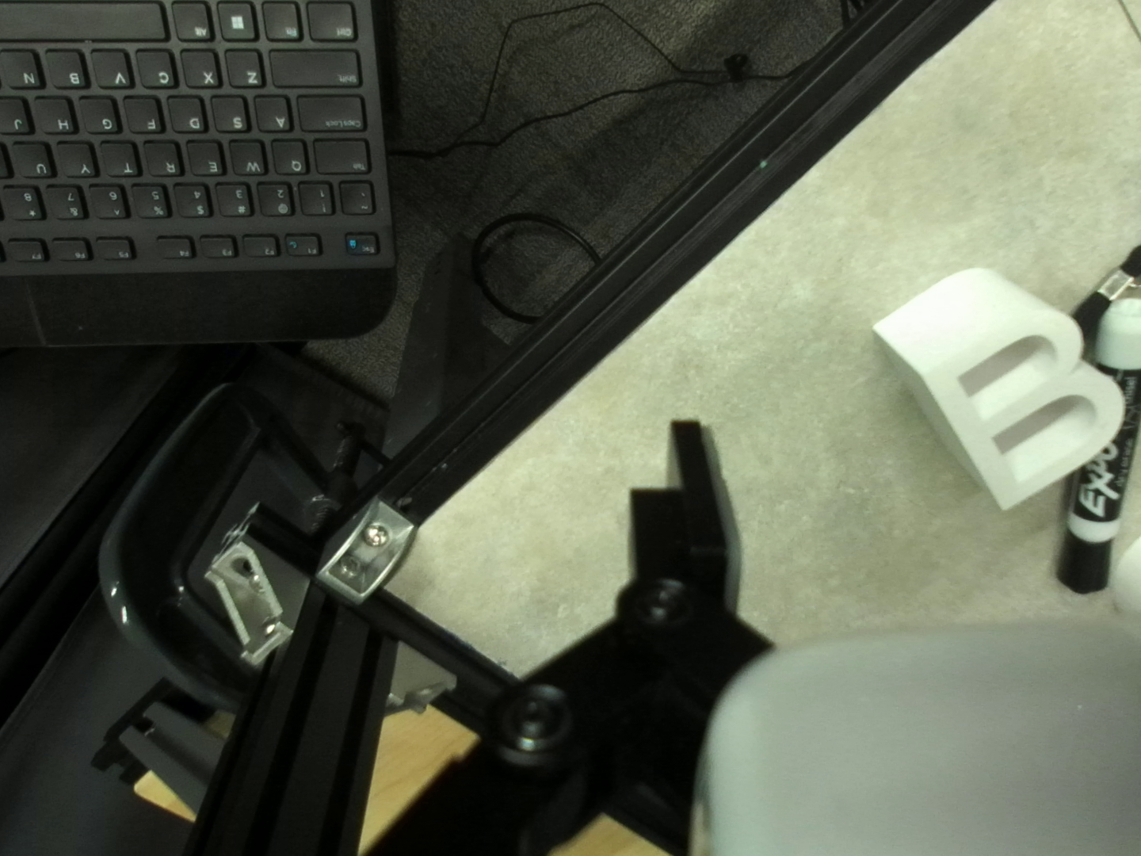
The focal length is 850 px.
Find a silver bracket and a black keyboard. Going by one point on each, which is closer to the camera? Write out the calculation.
Silver bracket: at (369, 552), depth ~ 31.1 cm
Black keyboard: at (96, 184), depth ~ 40.7 cm
Compare the depths: 31.1 < 40.7
Answer: silver bracket
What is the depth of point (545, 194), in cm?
121.5
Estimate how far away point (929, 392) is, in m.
0.260
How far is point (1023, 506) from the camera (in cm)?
32.8
